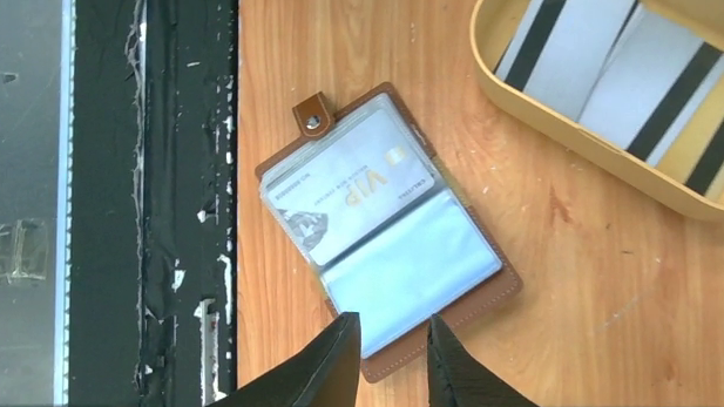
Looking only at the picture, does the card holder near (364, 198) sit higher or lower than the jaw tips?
higher
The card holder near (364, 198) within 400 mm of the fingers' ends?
yep
